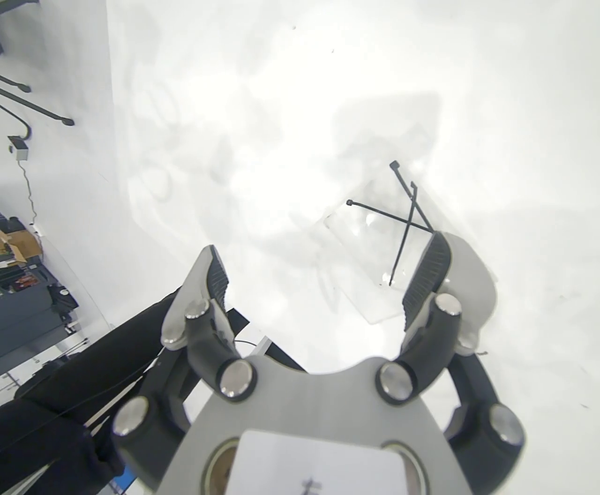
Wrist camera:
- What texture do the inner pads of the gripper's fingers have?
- Ridged
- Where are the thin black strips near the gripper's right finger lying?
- On the clear plastic
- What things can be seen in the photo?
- A two-fingered gripper, a white surface, a clear plastic bag, thin black ties and some background clutter are in view.
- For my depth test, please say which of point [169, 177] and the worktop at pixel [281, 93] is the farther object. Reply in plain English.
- That's point [169, 177].
